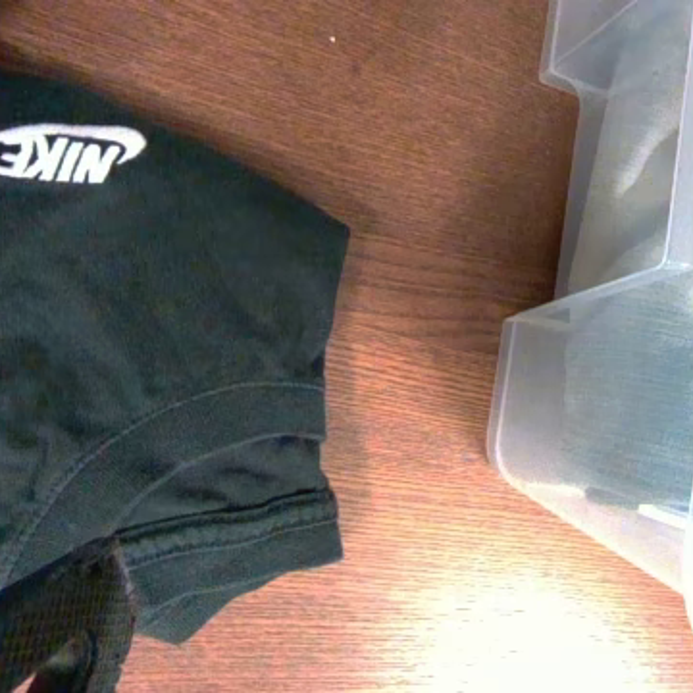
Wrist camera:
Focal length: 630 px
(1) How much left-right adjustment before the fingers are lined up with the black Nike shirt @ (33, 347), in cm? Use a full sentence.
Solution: The arm's lateral step to align the jaws with the black Nike shirt @ (33, 347) is 11.1 cm to the left.
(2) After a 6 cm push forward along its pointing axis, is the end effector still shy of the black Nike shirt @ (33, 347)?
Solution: Yes.
